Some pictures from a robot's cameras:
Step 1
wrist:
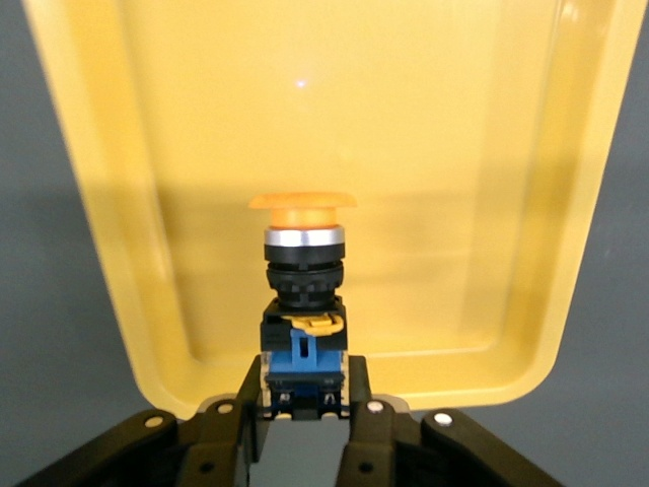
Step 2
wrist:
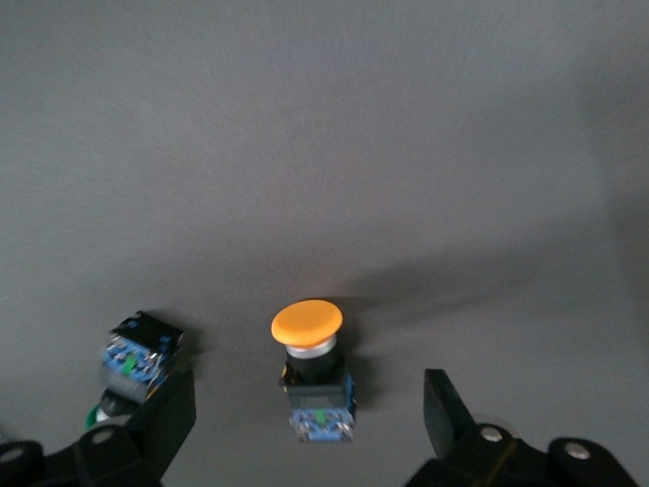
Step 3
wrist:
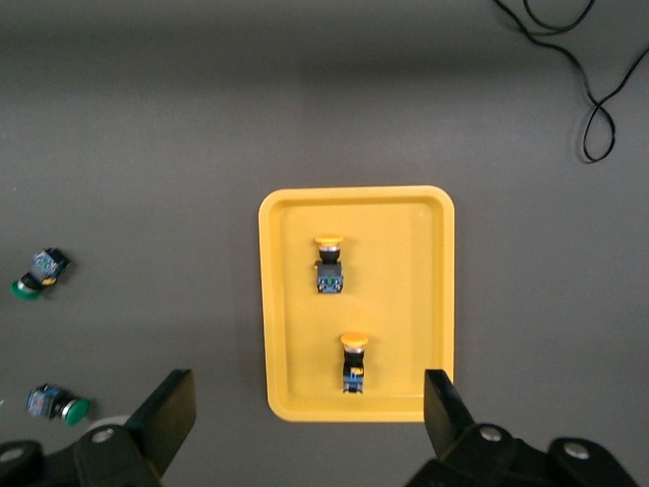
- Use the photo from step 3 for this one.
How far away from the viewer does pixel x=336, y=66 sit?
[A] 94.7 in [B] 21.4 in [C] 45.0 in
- [B]
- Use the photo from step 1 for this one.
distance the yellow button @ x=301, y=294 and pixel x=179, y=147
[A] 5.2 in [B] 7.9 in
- [A]
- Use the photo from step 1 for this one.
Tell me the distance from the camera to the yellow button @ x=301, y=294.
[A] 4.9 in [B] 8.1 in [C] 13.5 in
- [A]
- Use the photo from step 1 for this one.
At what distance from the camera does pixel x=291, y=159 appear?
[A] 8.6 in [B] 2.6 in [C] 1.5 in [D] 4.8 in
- [A]
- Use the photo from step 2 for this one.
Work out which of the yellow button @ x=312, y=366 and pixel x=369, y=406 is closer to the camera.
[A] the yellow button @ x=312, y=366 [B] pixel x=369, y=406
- [A]
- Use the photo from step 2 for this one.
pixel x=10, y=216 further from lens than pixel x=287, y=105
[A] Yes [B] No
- [A]
